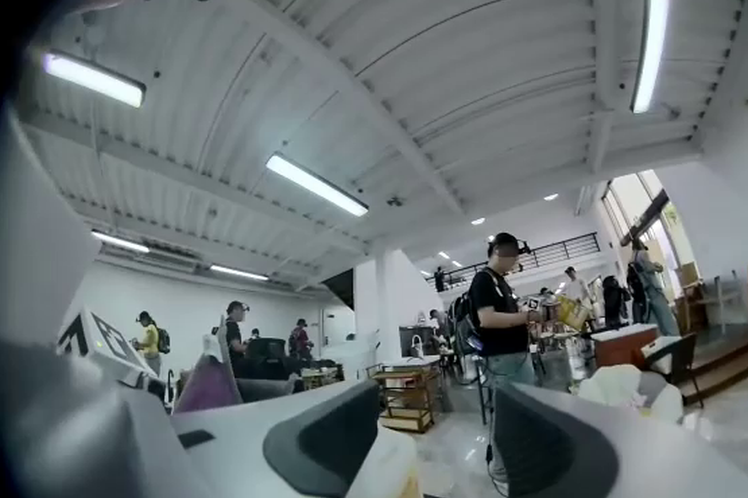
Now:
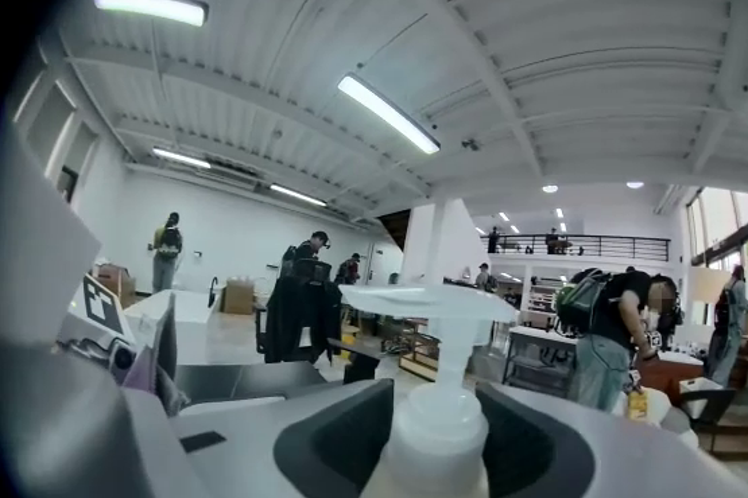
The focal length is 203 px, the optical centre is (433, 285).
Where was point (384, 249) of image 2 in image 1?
[335, 312]
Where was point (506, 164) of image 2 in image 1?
[431, 211]
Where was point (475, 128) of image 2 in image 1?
[396, 186]
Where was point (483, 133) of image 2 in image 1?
[404, 190]
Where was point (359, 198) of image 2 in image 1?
[300, 266]
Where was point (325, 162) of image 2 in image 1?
[262, 236]
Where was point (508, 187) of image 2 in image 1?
[438, 231]
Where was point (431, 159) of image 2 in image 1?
[363, 220]
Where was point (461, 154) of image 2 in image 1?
[388, 211]
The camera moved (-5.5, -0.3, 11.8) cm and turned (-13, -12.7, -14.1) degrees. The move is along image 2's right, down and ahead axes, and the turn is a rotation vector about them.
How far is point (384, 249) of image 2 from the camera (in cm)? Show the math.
In image 1: (335, 312)
Lens distortion: small
Corrected for the turn = (335, 312) rotated by (13, 12.7, 14.1) degrees = (387, 248)
Shift in x = 387 − 384 = 3 px, too small to triangulate
Estimated depth ≈ 575.7 cm
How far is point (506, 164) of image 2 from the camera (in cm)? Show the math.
In image 1: (431, 211)
Lens distortion: too large to triangulate
Estimated depth ≈ 260.3 cm
